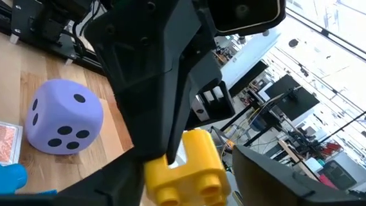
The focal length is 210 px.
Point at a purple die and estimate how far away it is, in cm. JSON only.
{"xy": [67, 125], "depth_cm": 26.7}
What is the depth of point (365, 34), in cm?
349.7
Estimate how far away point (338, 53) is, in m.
3.77
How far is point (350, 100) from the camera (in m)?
3.53
